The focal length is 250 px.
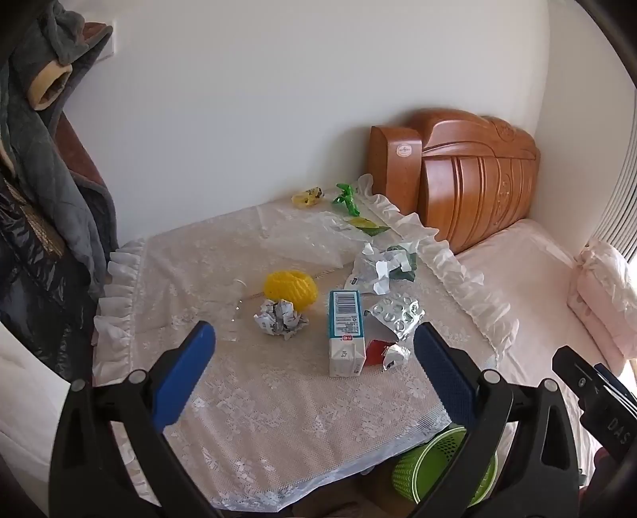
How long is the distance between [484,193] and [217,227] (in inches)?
37.79

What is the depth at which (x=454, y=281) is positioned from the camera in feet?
1.383

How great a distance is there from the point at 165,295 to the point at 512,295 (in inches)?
46.26

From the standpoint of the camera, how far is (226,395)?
0.916 ft

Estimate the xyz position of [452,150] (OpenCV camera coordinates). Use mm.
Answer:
(452, -353, 649)

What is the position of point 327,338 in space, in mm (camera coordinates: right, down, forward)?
(20, 118, 352)

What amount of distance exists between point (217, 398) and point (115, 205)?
0.508 meters

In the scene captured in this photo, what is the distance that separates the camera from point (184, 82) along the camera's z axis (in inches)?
14.39

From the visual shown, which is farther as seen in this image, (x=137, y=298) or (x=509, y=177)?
(x=509, y=177)

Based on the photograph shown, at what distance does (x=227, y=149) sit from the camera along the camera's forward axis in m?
0.507

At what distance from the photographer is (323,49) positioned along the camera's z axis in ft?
1.404

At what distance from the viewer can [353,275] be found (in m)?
0.430

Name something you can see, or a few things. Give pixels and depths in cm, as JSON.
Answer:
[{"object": "carton", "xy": [345, 333], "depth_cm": 28.9}]

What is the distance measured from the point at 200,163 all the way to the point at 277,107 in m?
0.221

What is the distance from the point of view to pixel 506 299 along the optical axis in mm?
760

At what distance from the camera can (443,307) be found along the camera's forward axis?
38.7 cm

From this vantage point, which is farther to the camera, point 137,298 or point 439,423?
point 137,298

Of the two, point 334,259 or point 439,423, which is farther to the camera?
point 334,259
